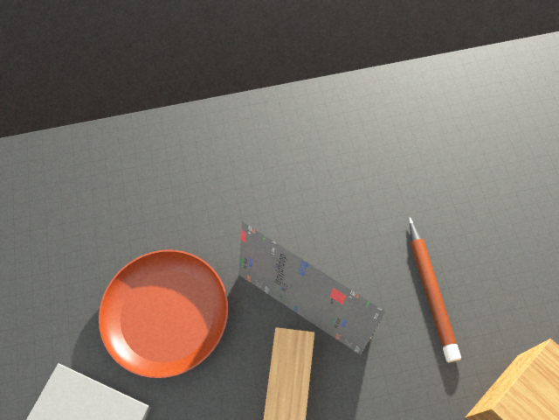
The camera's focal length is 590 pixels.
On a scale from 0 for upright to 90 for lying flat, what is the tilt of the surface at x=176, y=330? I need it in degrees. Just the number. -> 90
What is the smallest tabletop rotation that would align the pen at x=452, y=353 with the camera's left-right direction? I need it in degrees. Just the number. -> 79
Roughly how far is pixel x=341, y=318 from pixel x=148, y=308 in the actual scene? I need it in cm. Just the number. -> 14.8
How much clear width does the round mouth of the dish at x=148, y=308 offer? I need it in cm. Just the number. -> 9.4
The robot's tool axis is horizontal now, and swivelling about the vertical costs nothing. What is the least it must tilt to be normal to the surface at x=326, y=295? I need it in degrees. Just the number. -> 12
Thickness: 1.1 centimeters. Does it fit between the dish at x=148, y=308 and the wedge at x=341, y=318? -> yes
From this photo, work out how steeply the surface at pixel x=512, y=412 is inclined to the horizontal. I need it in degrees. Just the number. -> 0
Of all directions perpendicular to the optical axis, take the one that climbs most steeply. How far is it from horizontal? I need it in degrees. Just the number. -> 24
